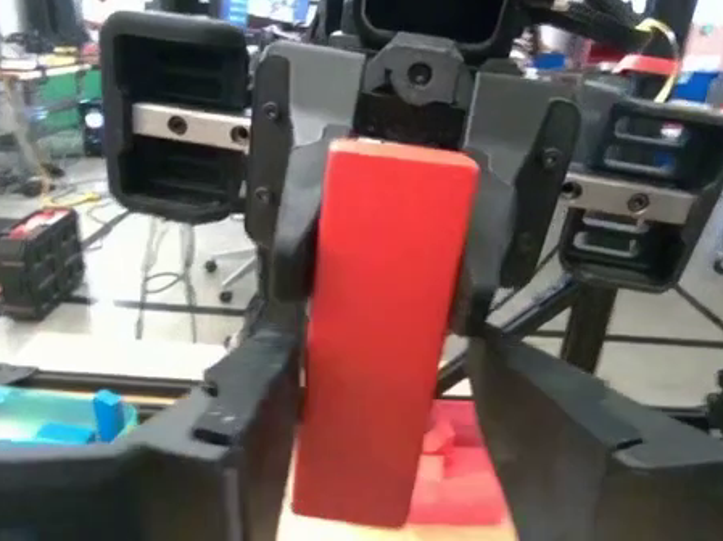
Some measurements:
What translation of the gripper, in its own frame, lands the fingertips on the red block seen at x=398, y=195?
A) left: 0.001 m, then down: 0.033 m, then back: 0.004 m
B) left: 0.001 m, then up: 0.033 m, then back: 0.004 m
B)

